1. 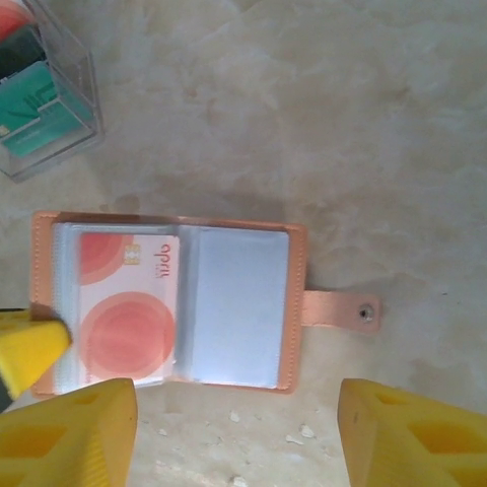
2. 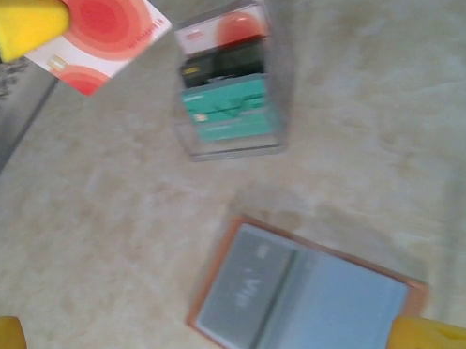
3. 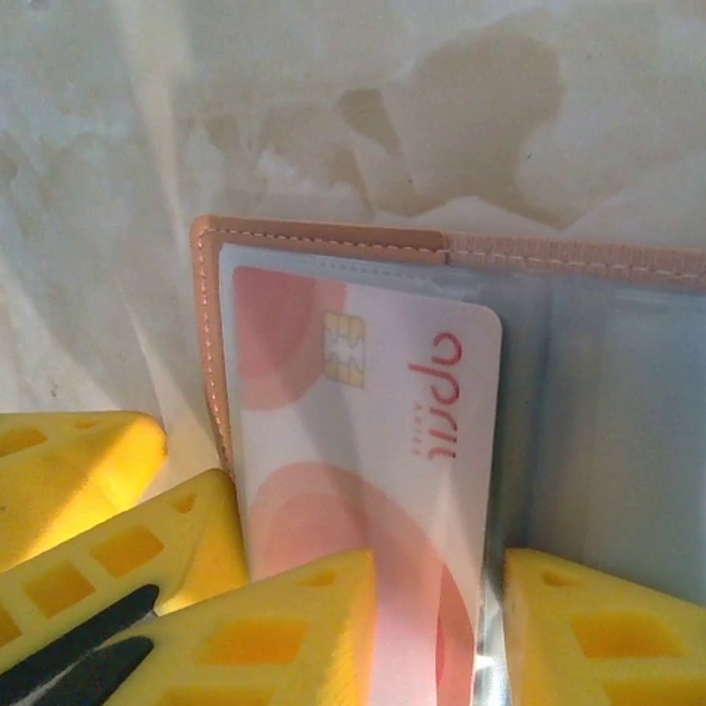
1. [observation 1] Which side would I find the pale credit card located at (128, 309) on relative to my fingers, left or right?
left
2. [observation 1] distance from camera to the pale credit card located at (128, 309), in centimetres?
21.8 centimeters
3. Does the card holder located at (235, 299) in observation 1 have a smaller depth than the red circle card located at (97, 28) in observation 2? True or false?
false
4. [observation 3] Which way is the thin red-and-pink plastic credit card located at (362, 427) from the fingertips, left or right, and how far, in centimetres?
left 1.2 centimeters
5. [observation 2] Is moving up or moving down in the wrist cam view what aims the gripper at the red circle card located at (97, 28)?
up
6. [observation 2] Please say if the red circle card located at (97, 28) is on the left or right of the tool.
left
